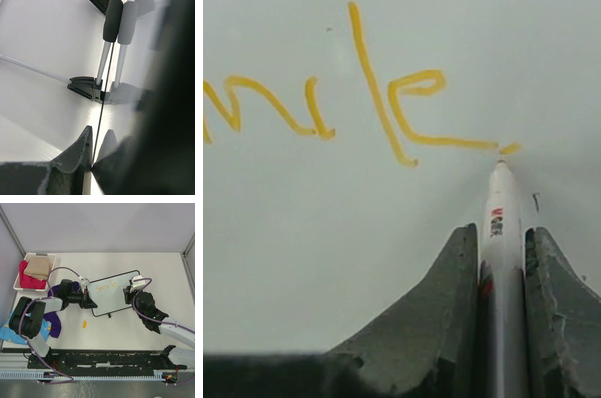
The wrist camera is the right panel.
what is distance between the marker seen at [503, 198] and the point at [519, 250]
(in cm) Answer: 3.6
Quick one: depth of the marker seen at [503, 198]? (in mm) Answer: 176
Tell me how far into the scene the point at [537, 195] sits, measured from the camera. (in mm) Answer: 215
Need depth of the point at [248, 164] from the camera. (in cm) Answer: 23.9
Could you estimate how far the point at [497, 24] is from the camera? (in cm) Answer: 19.7
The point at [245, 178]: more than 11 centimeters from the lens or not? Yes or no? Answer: Yes.
